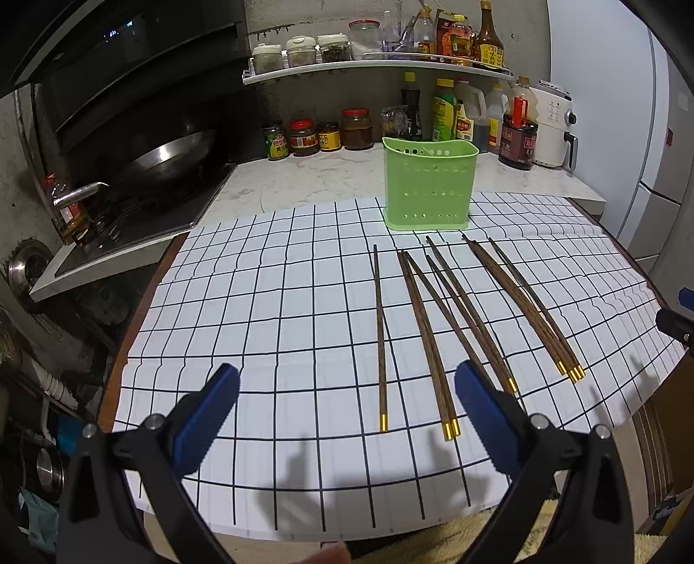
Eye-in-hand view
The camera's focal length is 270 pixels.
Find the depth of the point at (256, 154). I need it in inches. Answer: 30.7 inches
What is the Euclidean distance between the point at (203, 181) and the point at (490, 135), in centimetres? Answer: 91.7 centimetres
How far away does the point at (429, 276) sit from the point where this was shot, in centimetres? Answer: 33.8 centimetres
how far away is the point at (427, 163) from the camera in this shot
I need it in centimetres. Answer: 33.1 centimetres
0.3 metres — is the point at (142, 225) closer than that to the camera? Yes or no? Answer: no
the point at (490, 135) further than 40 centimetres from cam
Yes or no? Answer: yes
